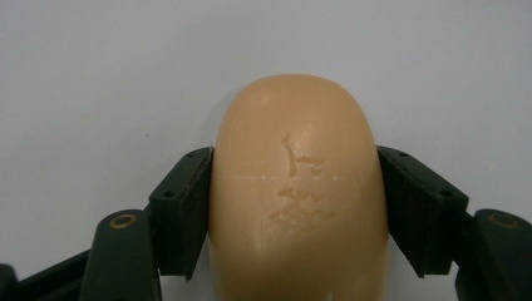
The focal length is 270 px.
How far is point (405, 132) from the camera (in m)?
0.115
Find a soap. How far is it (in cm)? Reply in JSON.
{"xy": [297, 223], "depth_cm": 6.9}
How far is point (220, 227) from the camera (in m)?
0.074
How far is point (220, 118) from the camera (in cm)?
11.8
